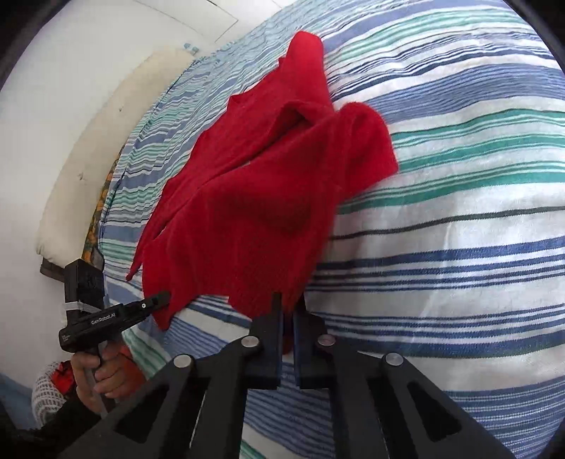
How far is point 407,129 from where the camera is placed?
10.3cm

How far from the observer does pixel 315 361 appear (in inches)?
2.83

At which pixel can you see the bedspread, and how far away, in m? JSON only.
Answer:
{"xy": [458, 219], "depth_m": 0.073}

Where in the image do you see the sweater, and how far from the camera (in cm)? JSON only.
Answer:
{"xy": [254, 197], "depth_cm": 13.8}

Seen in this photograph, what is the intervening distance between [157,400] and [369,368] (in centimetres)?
7.5

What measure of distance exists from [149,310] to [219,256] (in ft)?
0.50

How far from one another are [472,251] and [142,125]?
116.3 cm

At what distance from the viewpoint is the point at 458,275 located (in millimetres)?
69

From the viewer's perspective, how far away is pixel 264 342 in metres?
0.08

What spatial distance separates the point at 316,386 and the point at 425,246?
74 mm

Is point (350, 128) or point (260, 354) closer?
point (260, 354)

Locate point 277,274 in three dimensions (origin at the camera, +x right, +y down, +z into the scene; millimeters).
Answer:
(-5, 20, 131)

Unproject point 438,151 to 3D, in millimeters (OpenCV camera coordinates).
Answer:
(81, -49, 88)

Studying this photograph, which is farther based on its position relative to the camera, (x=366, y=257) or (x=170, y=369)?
(x=366, y=257)

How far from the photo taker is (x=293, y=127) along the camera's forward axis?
0.17 meters

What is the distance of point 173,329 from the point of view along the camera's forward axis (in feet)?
0.71

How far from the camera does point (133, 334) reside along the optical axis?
303mm

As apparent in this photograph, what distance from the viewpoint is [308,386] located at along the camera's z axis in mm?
66

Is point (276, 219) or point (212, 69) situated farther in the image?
point (212, 69)
